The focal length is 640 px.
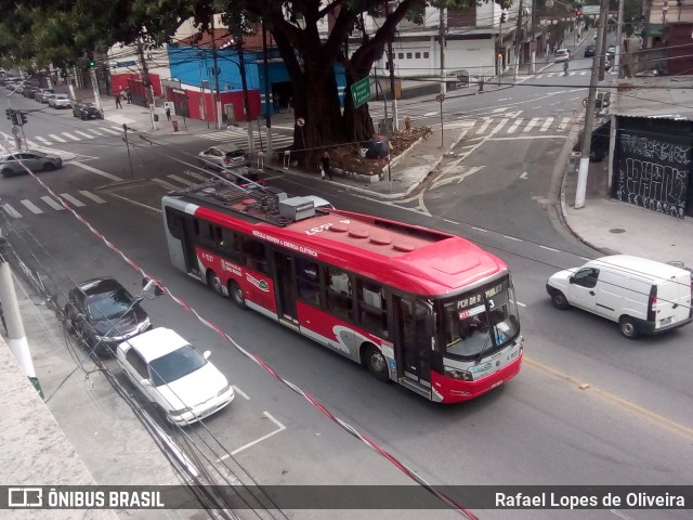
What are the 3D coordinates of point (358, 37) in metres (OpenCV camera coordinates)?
(1.29, -23.12, 66.19)

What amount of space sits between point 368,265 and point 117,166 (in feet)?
101

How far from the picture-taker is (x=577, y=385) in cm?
1358

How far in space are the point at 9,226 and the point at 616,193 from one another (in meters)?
26.1

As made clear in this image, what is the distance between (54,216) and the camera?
2900 cm

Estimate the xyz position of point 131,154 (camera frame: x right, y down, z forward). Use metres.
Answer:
(-14.71, -7.23, 43.59)

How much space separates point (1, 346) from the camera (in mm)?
5785

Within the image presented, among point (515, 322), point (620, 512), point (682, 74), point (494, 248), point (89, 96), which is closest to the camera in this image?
point (620, 512)

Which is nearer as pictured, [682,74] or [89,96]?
[682,74]

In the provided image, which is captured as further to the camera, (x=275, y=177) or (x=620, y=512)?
(x=275, y=177)

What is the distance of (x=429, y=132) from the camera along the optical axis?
140 feet

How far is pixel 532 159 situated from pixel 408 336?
2522 centimetres

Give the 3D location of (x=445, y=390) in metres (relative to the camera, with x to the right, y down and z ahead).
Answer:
(1.93, 2.54, 12.42)

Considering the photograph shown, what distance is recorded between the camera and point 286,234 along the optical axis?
51.5 feet

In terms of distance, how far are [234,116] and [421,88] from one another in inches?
807

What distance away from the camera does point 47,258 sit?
23203mm

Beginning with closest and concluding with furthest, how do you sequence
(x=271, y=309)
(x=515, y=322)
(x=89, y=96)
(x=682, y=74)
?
(x=515, y=322) < (x=271, y=309) < (x=682, y=74) < (x=89, y=96)

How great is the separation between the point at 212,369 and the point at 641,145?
66.3ft

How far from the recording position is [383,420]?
12.8 meters

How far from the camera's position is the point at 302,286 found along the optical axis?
15.5 meters

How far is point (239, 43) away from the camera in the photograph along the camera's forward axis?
3247cm

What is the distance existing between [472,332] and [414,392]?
6.94 ft

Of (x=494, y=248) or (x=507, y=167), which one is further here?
(x=507, y=167)
